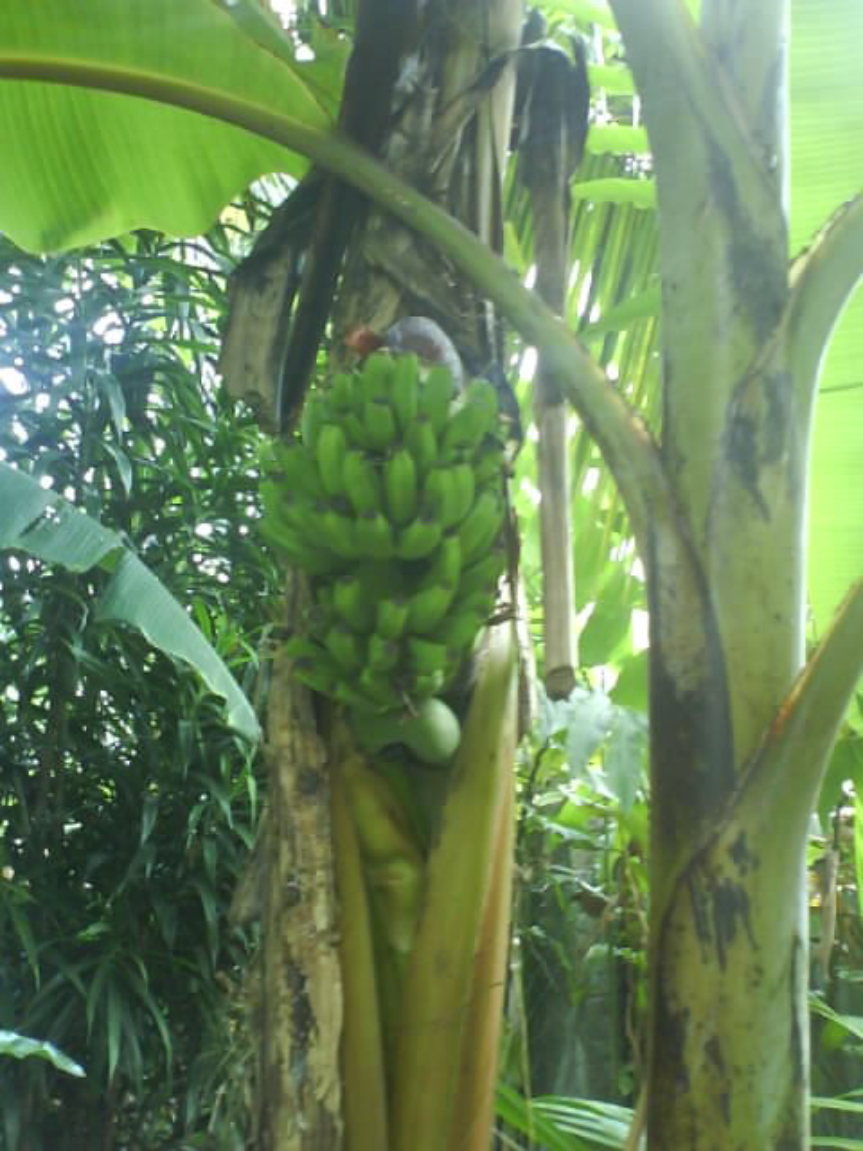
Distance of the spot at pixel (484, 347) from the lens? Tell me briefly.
It's 7.4 feet away.
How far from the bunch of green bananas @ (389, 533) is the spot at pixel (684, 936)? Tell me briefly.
I'd say 1.9 feet.
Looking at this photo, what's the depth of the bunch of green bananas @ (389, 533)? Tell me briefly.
It's 6.3 feet away.
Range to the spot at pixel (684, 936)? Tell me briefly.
The camera is 6.4 feet from the spot at pixel (684, 936).
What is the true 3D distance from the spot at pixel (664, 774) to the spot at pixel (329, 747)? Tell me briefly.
1.4 feet
